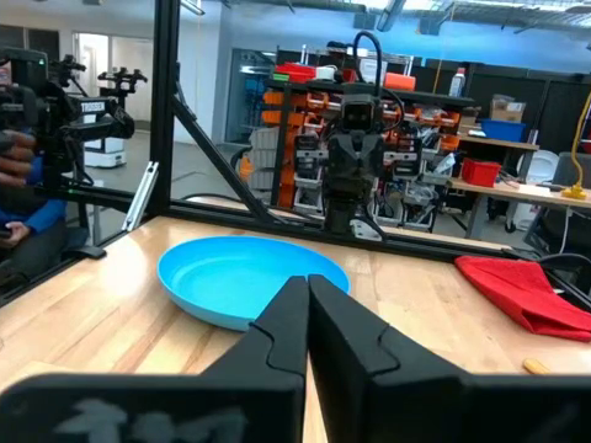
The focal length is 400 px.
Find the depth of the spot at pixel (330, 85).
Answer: 2.264 m from the camera.
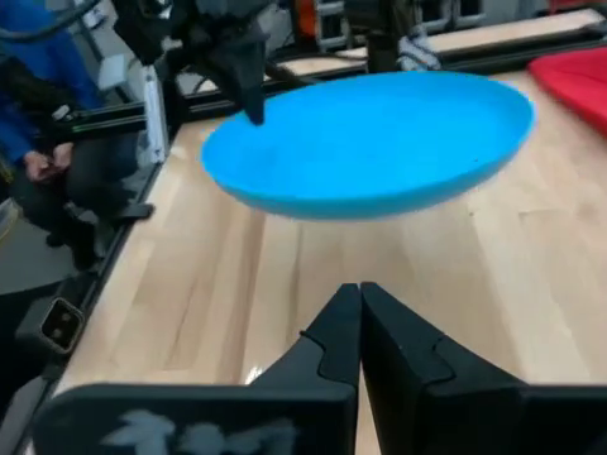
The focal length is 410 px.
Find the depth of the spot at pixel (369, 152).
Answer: 0.351 m from the camera.
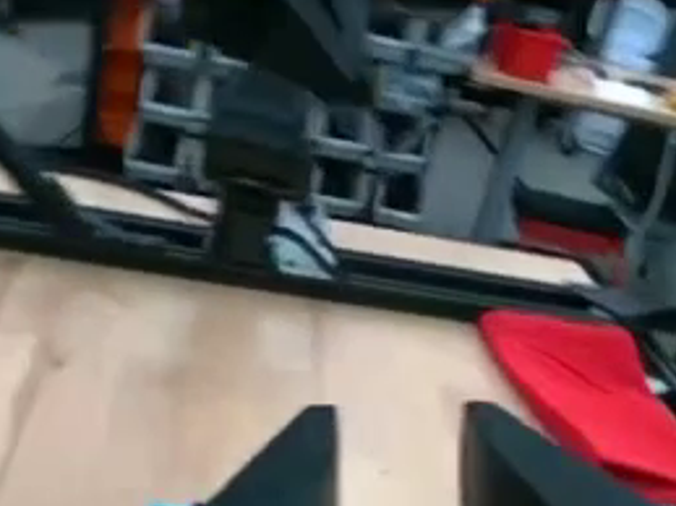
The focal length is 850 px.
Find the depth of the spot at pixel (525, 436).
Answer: 0.092 m from the camera.
